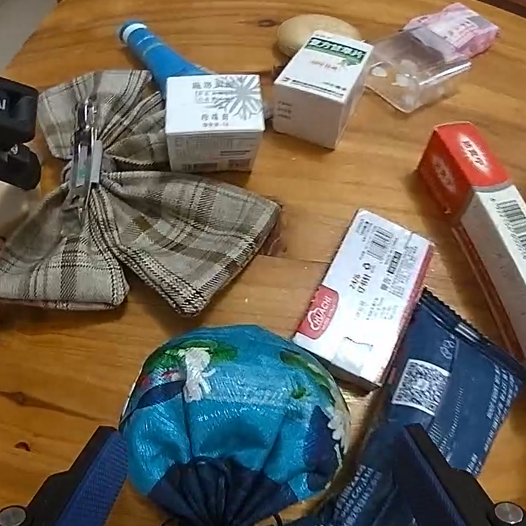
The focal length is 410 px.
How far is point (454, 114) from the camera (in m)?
0.210
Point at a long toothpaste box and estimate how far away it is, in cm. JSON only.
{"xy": [515, 251], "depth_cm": 14.3}
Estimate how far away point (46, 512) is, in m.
0.073
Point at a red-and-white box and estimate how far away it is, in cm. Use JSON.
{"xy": [362, 298], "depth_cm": 15.7}
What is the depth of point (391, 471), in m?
0.120
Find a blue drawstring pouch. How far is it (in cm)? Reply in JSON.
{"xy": [236, 404], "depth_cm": 12.3}
